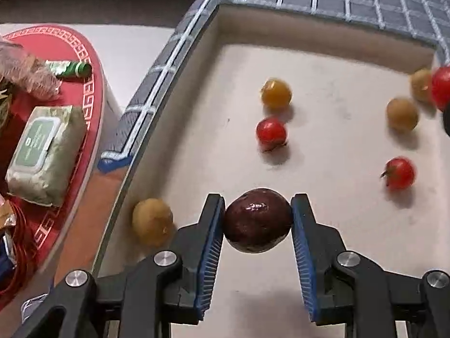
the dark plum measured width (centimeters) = 2.7
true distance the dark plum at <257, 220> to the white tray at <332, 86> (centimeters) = 15.8
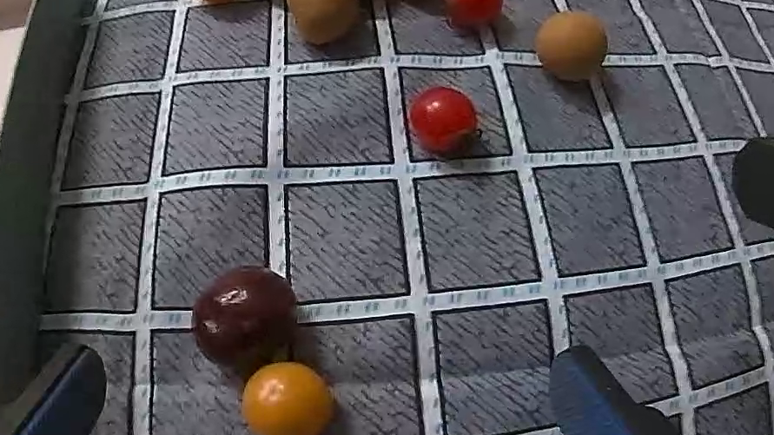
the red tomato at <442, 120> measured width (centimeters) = 2.1
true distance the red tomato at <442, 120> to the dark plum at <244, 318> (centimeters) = 8.1
